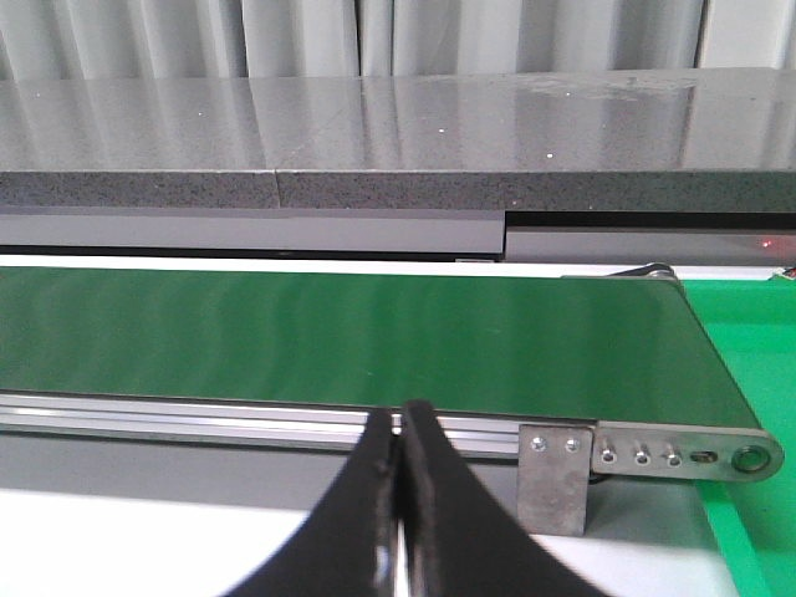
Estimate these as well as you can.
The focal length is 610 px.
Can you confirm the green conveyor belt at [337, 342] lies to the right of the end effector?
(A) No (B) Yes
A
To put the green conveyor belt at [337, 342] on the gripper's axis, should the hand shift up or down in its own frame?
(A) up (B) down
B
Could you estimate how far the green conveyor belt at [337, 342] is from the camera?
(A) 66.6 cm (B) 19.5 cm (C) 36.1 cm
C
